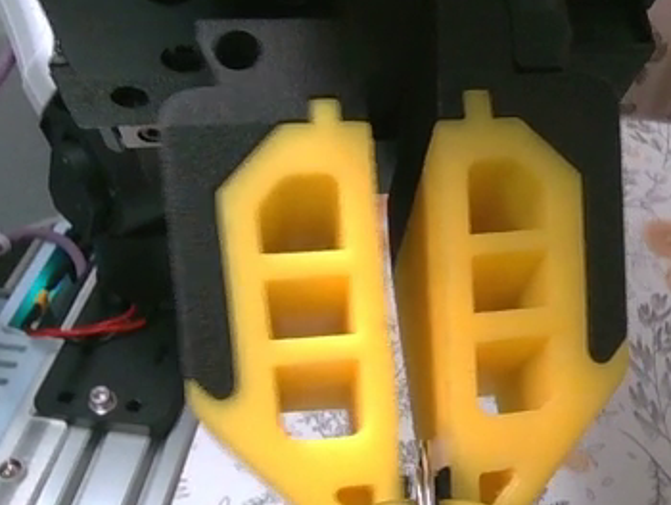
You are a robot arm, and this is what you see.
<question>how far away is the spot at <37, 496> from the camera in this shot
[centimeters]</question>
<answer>36.4</answer>
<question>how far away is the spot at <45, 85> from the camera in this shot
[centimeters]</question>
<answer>34.2</answer>
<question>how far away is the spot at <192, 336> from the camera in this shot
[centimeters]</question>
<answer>9.5</answer>
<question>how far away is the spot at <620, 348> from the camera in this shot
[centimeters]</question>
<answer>9.8</answer>
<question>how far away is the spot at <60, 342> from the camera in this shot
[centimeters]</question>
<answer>42.8</answer>
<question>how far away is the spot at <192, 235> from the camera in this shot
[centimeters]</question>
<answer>9.5</answer>
